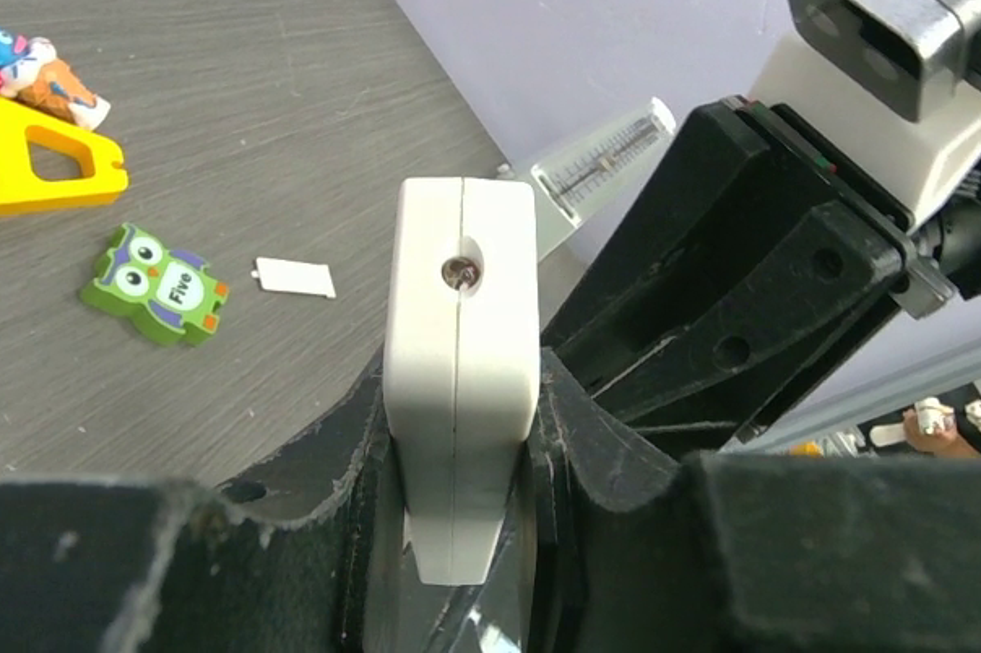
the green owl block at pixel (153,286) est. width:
4.9 centimeters.
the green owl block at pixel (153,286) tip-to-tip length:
7.0 centimeters.
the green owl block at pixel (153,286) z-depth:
38.2 centimeters.
